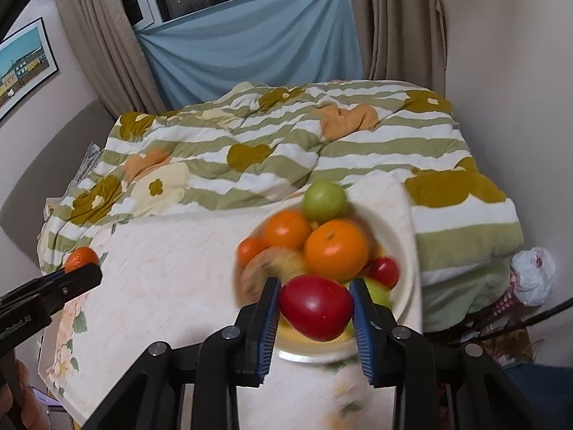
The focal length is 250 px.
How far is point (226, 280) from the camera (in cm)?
30.3
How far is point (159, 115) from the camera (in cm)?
127.5
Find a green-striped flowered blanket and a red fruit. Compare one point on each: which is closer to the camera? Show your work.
Green-striped flowered blanket: at (184, 154), depth ≈ 87.1 cm
Red fruit: at (316, 305), depth ≈ 9.9 cm
Comparison: 9.9 < 87.1
Closer to the camera: red fruit
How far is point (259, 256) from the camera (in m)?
0.23
